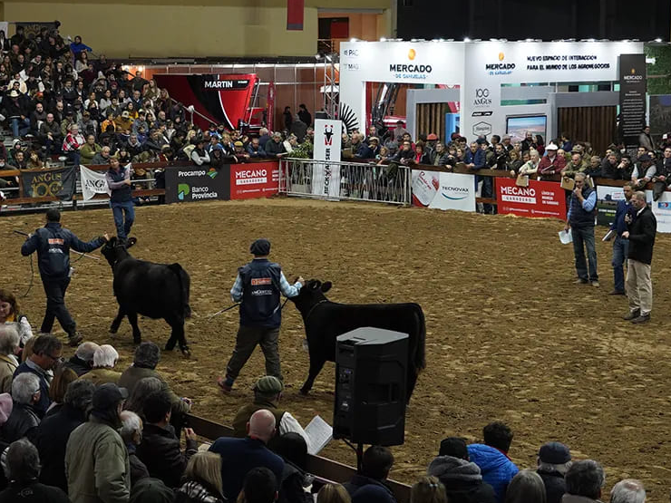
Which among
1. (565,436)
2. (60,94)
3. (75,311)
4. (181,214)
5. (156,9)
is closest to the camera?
(565,436)

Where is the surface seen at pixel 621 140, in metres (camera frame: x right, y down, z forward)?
(6.79, -2.63, 31.84)

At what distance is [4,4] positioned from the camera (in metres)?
40.5

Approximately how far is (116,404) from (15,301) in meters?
5.05

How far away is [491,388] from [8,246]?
1153cm

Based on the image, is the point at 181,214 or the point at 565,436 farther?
the point at 181,214

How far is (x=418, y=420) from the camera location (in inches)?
503

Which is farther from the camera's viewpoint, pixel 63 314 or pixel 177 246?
pixel 177 246

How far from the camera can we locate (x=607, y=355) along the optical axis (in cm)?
1548

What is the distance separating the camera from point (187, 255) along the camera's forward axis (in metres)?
22.1

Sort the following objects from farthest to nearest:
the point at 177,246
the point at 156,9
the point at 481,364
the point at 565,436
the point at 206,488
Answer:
the point at 156,9 → the point at 177,246 → the point at 481,364 → the point at 565,436 → the point at 206,488

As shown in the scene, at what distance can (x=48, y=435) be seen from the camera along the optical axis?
25.7ft

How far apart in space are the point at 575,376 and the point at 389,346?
5.67 meters

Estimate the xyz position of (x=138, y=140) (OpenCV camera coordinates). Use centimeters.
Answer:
(-470, -264, 3200)

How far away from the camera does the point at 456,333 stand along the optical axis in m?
16.6

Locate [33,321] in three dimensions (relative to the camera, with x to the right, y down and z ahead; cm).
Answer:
(-381, 88, 1690)

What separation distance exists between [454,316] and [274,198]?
43.8 ft

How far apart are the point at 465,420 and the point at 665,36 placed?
38539mm

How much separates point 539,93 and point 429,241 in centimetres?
1088

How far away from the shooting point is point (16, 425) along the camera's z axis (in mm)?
8162

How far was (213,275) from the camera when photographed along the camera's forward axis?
2025 centimetres

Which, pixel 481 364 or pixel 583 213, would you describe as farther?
pixel 583 213

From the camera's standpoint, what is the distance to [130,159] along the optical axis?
29.8 metres
